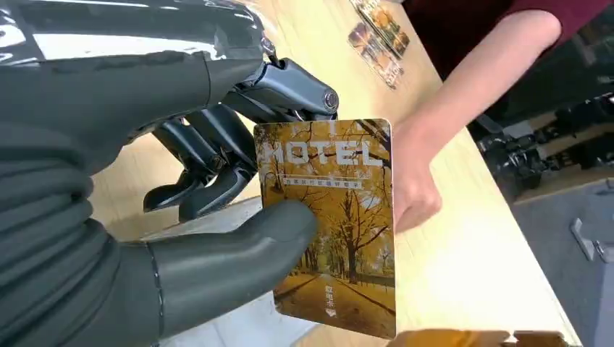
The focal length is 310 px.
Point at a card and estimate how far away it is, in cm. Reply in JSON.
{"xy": [365, 41], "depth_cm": 36.3}
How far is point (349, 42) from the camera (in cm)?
34.5
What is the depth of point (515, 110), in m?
0.71
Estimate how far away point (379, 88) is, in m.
0.35
